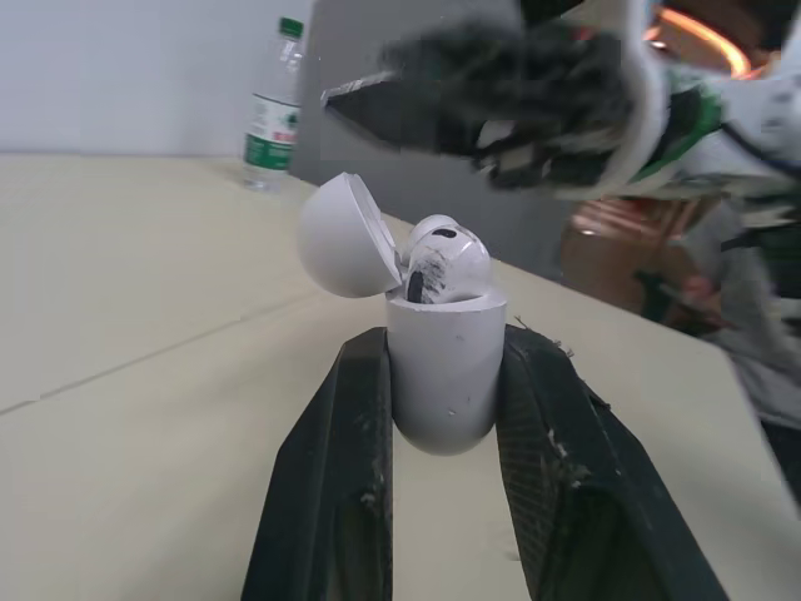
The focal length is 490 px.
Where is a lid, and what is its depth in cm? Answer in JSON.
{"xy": [346, 244], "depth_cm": 8.1}
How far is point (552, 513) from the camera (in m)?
0.062
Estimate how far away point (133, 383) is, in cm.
25.2
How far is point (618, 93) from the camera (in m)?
0.165
